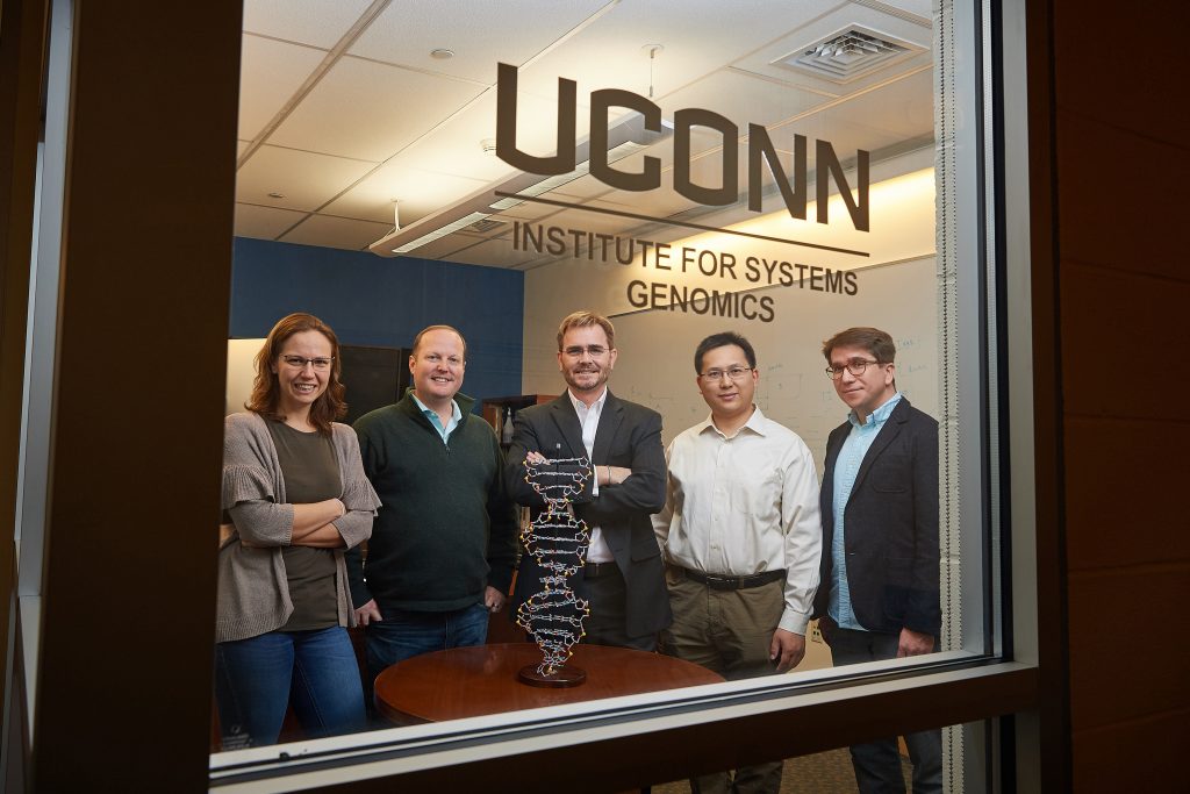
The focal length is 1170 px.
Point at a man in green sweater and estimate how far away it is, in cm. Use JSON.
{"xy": [431, 513], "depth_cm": 329.9}
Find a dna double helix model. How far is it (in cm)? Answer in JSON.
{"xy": [557, 572], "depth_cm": 346.3}
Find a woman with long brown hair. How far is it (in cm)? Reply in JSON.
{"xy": [291, 545], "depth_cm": 308.8}
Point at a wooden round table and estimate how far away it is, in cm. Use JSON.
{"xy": [503, 688], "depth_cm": 325.4}
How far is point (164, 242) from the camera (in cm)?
258.8
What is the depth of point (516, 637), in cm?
335.1
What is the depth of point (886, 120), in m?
4.15
